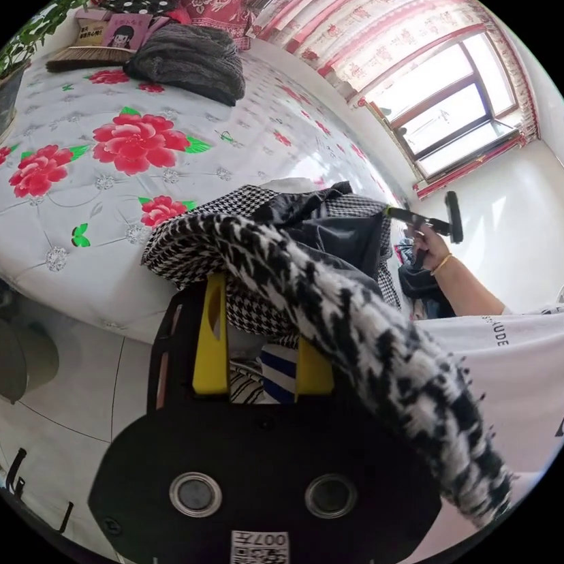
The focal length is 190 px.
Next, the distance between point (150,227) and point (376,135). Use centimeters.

217.5 cm.

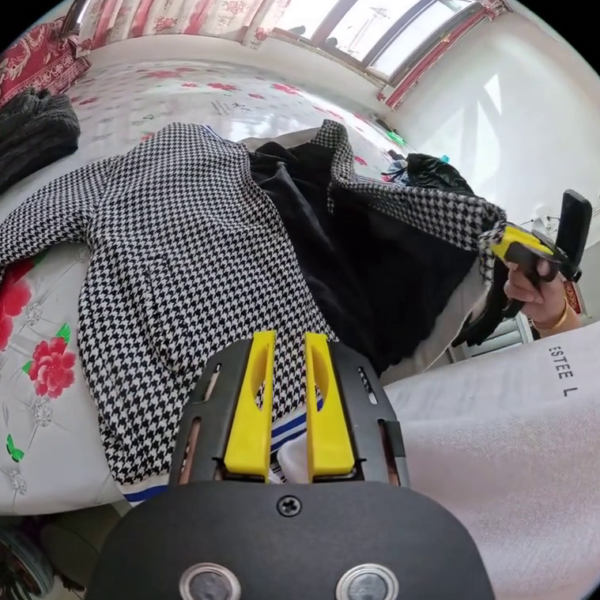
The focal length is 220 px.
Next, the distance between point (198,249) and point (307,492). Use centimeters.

34.2 cm.

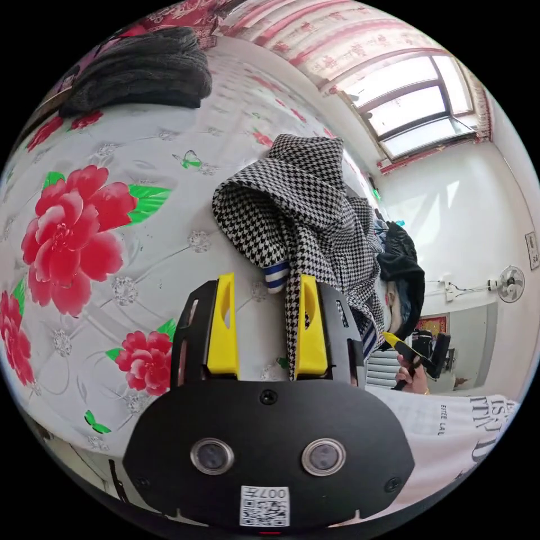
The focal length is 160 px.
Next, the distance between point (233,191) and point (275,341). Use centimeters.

23.3 cm.

